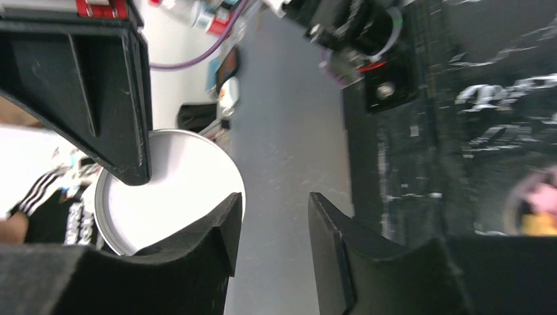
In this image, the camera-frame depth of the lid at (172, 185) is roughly 0.168 m.
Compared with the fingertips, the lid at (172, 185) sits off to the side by 0.061 m to the left.
